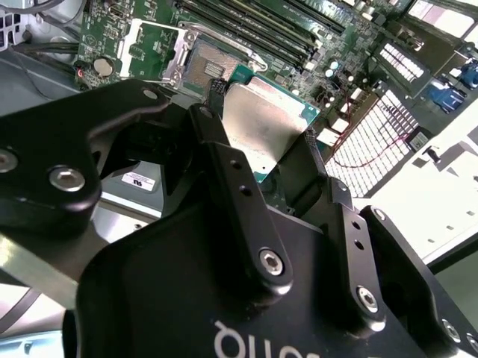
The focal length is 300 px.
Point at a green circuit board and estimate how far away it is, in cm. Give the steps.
Location: (291, 33)
Edge pixels: (79, 51), (365, 51)
Apparent span = 365 - 79 = 286 px
True span ≈ 30.9 cm
Distance from the camera = focal length * true span / apparent span = 300 * 30.9 / 286 = 32.4 cm
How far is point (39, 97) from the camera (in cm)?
31.0
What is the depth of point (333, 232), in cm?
9.8
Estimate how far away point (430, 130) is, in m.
0.215
